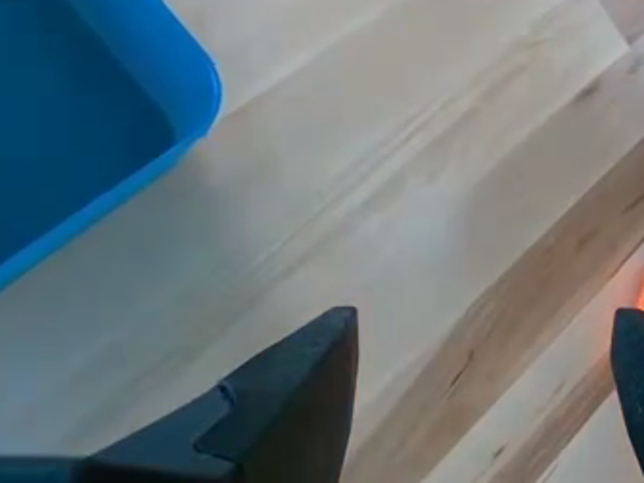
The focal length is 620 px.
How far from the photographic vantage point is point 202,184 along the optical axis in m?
0.272

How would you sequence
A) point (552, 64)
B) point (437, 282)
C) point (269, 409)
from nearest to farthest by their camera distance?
point (269, 409), point (437, 282), point (552, 64)

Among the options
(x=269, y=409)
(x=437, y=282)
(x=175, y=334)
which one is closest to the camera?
(x=269, y=409)

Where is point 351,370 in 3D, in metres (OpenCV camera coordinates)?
(0.005, 0.020, 0.099)

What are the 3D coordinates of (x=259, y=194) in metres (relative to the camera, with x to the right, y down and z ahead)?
(-0.025, -0.020, 0.277)

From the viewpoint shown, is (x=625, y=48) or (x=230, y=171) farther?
(x=625, y=48)

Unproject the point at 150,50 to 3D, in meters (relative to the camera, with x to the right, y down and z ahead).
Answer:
(-0.062, -0.071, 0.244)

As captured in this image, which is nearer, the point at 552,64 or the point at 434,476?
the point at 434,476

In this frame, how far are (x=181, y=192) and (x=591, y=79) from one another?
0.222 meters

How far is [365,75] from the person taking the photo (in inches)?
11.51

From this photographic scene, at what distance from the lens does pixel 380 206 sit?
0.288m

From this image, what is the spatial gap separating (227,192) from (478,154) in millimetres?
122

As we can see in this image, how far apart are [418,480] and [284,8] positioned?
222mm

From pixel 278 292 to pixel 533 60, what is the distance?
17.9 cm

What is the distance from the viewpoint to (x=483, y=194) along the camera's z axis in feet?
0.985

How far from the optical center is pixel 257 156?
10.95 inches

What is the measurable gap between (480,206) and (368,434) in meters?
0.120

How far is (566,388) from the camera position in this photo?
30.0cm

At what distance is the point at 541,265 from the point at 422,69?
115 mm

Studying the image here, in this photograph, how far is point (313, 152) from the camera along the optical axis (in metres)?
0.284

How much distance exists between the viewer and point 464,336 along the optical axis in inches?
11.47

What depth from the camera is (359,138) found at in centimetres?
28.9

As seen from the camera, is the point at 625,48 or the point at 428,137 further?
the point at 625,48
